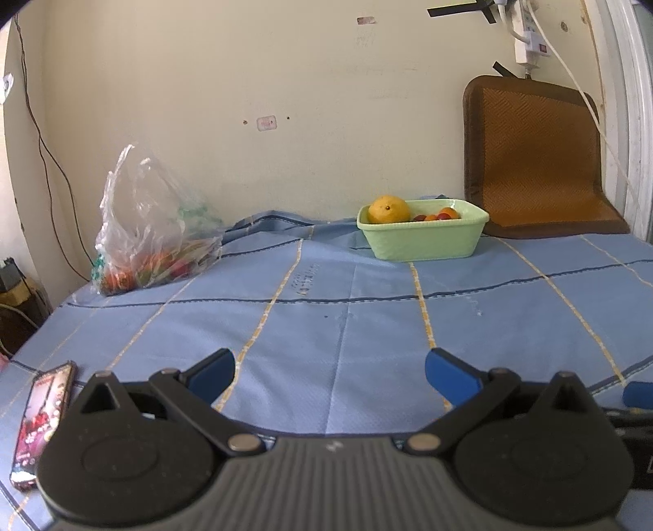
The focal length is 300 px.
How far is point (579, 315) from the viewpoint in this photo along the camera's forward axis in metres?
0.22

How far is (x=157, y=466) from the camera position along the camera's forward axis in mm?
46

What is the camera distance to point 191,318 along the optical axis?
12.33 inches

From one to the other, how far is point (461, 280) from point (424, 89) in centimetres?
35.4

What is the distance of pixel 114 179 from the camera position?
1.159ft

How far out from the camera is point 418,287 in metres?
0.31

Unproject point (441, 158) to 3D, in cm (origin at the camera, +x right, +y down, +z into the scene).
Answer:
(19.2, -22.0, 49.3)

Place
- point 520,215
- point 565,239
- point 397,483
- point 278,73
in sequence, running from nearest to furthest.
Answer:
1. point 397,483
2. point 565,239
3. point 278,73
4. point 520,215

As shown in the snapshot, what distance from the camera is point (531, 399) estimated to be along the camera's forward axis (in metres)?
0.07

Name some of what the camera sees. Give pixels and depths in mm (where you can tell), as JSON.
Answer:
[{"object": "pale green rectangular plastic basin", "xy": [425, 237], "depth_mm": 350}, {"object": "blue checked cloth", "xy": [347, 327], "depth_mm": 268}, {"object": "dark case", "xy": [41, 417]}, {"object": "brown woven mat", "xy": [539, 159], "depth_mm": 454}, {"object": "large yellow-orange round fruit", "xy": [389, 209], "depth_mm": 440}]

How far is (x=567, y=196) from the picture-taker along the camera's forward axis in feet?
1.55

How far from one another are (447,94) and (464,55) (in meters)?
0.09

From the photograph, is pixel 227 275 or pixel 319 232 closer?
pixel 227 275

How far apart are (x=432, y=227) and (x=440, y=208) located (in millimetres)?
164

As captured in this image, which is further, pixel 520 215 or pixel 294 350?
pixel 520 215

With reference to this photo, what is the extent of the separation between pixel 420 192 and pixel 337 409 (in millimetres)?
446

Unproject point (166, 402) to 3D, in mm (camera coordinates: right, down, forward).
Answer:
(-47, 34, 71)

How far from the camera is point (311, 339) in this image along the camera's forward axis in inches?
10.25
